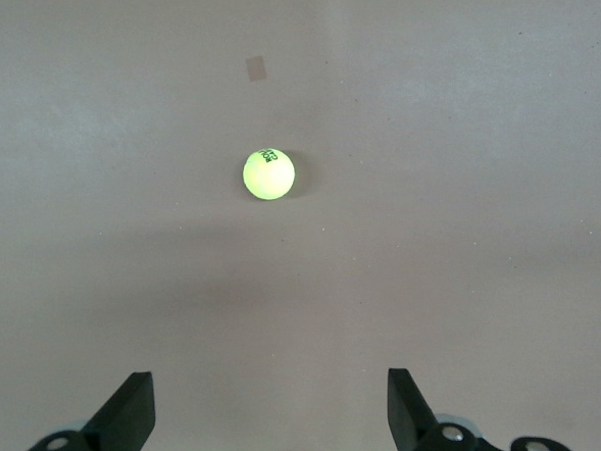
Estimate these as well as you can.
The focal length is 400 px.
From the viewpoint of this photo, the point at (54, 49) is 552mm away.
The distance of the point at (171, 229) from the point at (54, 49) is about 298mm.
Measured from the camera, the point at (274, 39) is 530mm away.
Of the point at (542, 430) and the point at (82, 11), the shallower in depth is the point at (82, 11).
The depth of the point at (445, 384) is 615mm.
